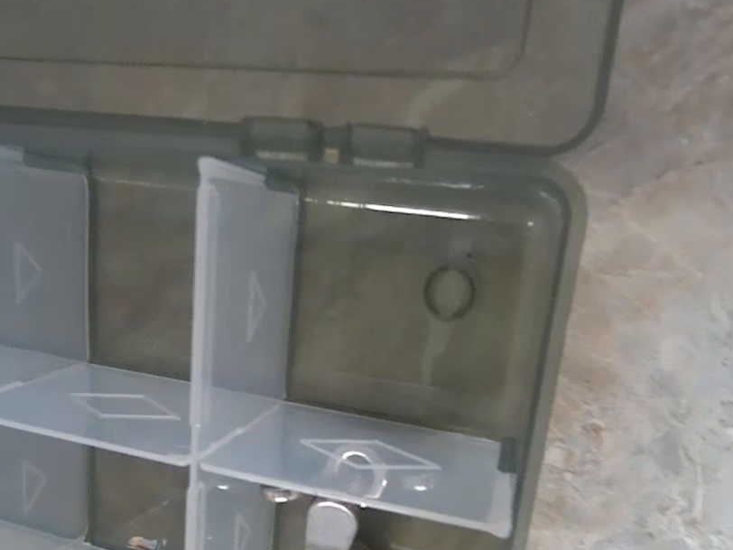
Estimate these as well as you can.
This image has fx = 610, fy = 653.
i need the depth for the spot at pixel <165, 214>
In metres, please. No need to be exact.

Around 0.20 m.

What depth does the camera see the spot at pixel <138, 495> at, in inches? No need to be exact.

Looks like 8 in.

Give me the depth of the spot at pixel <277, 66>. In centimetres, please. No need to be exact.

Looks like 19 cm.

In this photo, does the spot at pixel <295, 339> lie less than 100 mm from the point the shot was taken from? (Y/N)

N

